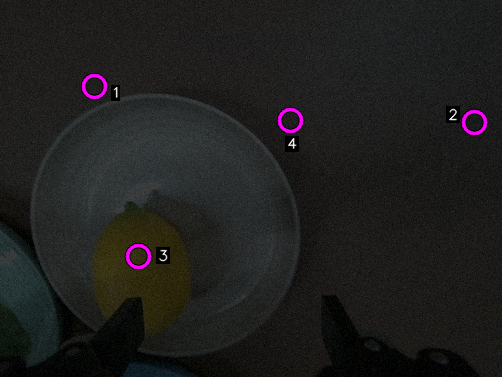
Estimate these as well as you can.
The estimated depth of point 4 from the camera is 219 millimeters.
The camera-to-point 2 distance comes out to 210 millimeters.
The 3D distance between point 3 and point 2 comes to 244 millimeters.
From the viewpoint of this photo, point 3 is 188 millimeters away.
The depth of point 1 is 225 millimeters.
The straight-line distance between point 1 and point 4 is 148 millimeters.
